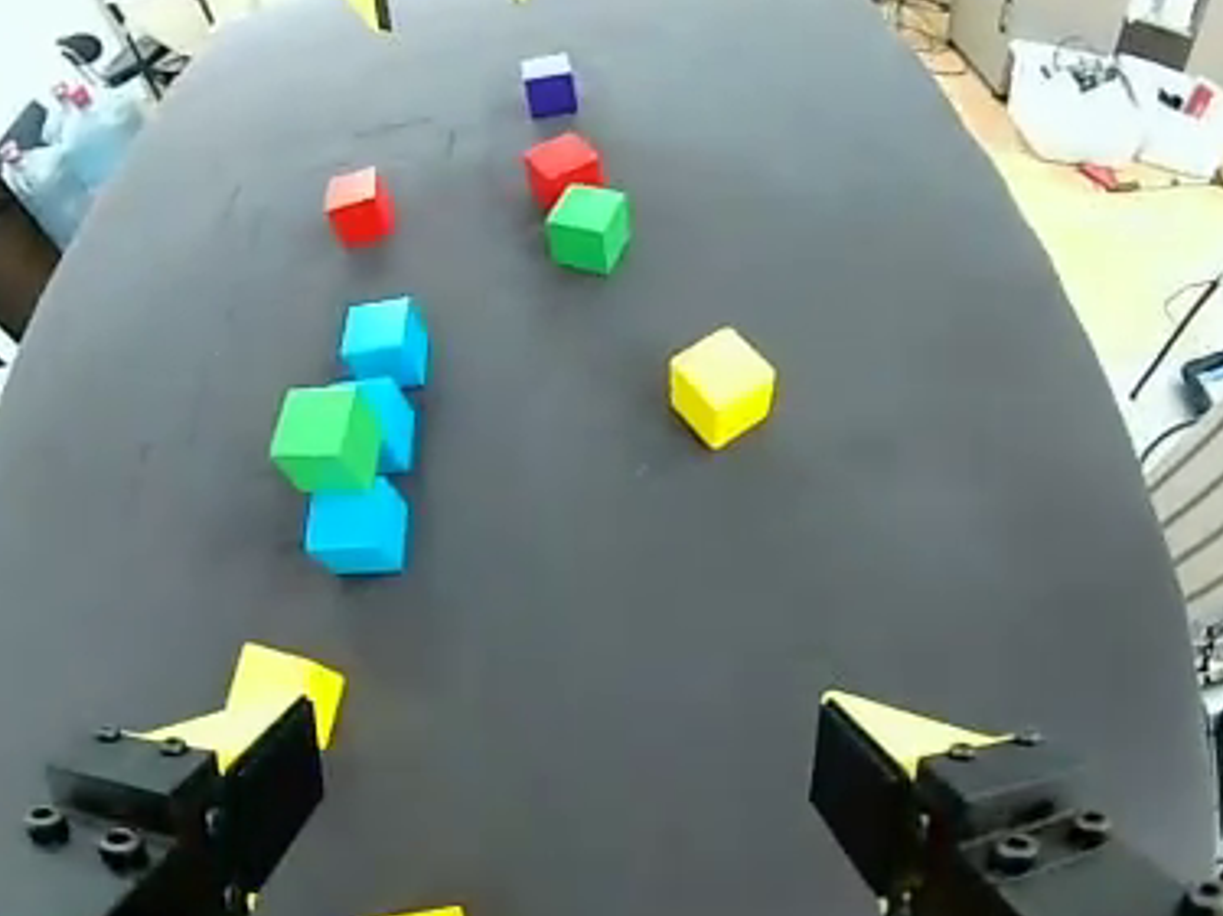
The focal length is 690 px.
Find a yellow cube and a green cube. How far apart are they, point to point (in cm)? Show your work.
Yellow cube: pixel (722, 386), depth ≈ 25.3 cm
Green cube: pixel (324, 444), depth ≈ 23.3 cm
Gap in the image plane ≈ 14.6 cm
Depth gap = 25.3 - 23.3 = 2.0 cm
Straight-line distance = sqrt(gap in the image plane^2 + depth gap^2) = sqrt(14.6^2 + 2.0^2) = 14.7 cm
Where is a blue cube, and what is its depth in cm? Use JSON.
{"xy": [353, 526], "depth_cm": 24.8}
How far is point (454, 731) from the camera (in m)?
0.235
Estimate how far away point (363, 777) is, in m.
0.229
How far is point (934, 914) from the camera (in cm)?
6.4
